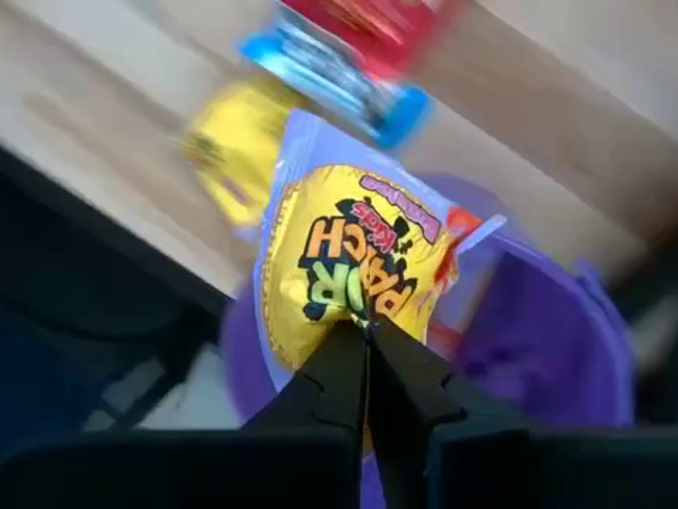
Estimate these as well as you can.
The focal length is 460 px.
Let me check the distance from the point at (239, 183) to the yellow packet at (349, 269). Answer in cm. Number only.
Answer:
17.8
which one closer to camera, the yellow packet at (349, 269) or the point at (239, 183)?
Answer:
yellow packet at (349, 269)
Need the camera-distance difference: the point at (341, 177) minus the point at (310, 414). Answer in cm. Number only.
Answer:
4.9
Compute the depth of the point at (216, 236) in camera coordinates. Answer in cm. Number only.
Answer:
30.0
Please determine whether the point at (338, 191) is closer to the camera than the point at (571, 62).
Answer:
Yep.
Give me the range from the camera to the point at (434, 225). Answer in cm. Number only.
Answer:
11.4
